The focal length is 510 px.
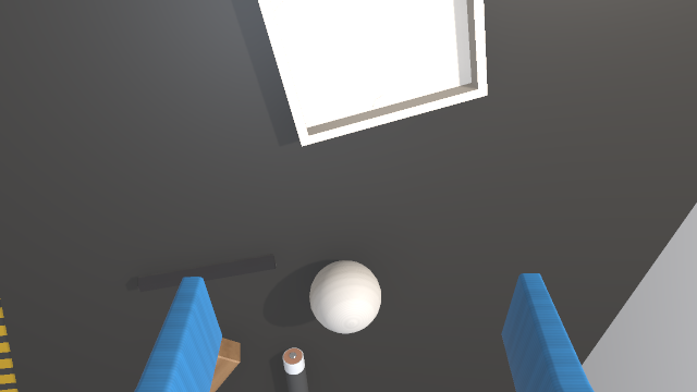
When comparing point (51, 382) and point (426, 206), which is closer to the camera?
point (426, 206)

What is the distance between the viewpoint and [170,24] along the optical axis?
220 mm

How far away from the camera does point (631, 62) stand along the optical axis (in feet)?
0.902

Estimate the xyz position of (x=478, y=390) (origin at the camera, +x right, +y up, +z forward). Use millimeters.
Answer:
(110, -164, 429)

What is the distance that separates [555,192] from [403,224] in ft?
0.323

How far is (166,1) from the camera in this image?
215mm

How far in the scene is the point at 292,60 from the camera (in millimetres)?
236

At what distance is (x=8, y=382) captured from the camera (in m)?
0.324

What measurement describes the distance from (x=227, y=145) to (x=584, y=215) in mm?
232

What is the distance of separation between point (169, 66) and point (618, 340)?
2.670ft

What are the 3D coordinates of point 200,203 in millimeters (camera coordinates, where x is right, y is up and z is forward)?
(-79, -4, 274)

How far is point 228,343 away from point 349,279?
0.104 meters

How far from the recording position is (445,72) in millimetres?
254

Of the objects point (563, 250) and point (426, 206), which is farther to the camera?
point (563, 250)

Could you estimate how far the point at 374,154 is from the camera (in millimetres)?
277

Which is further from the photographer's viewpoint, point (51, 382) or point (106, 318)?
point (51, 382)

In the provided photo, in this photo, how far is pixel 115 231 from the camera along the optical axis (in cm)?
27.4

